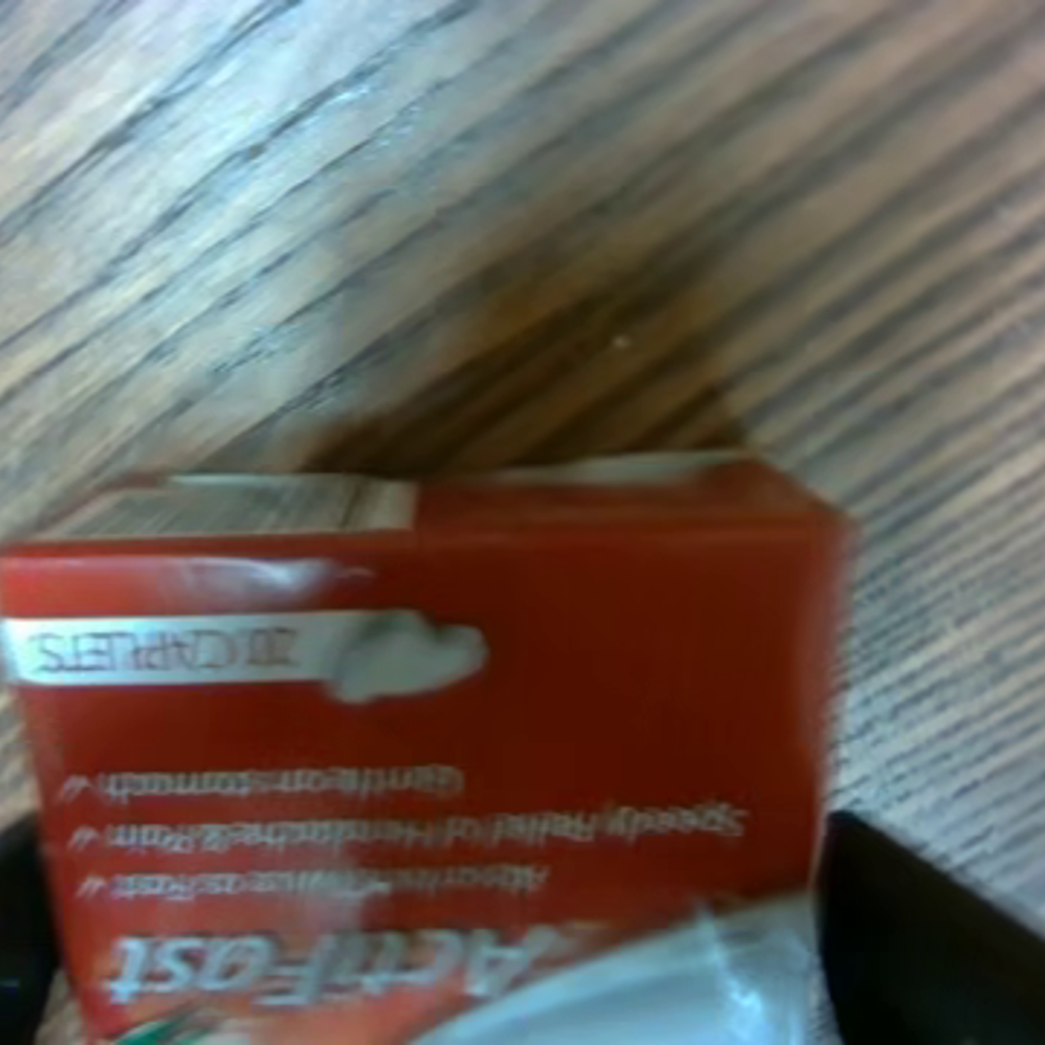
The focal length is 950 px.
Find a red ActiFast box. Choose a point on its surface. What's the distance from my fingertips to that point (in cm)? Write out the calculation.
Where the fingertips would meet: pixel (425, 864), depth ≈ 9.5 cm
Red ActiFast box: pixel (425, 709), depth ≈ 7.5 cm
Ahead = object depth - fingertip depth = 7.5 - 9.5 = -2.0 cm
Right of the fingertips ≈ 0.0 cm
Down from the fingertips ≈ -2.0 cm
Total distance = sqrt(ahead^2 + right^2 + down^2) = sqrt((-2.0)^2 + 0.0^2 + (-2.0)^2) = 2.8 cm
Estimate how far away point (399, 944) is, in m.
0.08
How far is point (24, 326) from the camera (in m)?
0.10
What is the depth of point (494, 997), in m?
0.08
